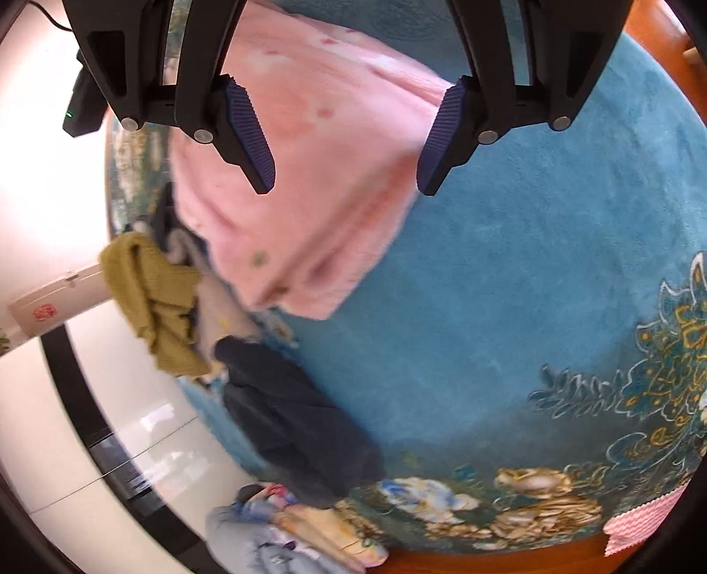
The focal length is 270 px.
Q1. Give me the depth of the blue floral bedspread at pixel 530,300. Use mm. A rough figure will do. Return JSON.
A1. {"result_mm": 162}

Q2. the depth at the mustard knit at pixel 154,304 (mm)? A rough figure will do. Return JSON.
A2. {"result_mm": 369}

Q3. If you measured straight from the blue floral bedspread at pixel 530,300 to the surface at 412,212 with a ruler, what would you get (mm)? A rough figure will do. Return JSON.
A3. {"result_mm": 109}

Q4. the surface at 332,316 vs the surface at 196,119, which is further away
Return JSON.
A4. {"result": "surface at 332,316"}

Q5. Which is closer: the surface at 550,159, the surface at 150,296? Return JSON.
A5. {"result": "surface at 550,159"}

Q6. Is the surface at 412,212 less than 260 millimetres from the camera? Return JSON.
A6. {"result": true}

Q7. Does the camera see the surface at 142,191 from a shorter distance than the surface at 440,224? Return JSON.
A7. {"result": false}

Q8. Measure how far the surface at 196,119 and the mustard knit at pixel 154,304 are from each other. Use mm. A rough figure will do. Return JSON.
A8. {"result_mm": 435}

